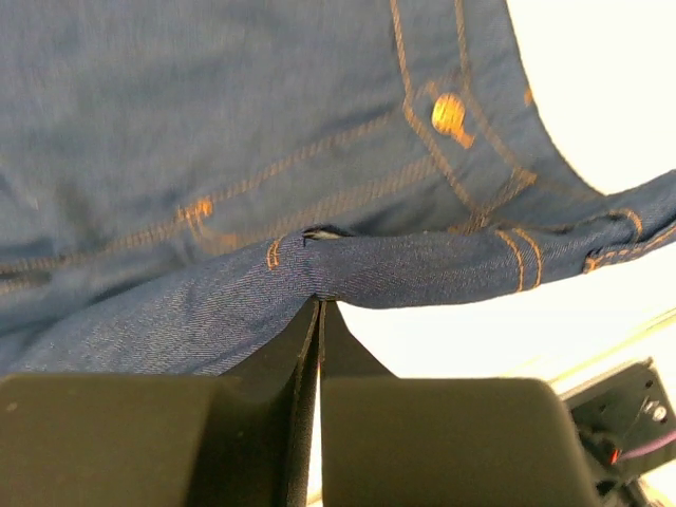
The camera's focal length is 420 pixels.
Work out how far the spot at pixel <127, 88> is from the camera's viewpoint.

0.246 m.

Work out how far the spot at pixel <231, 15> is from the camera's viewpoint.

0.239 m.

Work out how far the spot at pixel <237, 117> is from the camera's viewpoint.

0.255 m.

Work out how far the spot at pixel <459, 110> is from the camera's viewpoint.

0.262 m.

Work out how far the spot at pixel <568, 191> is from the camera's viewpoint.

0.276 m.

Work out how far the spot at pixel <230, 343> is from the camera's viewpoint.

0.182 m.

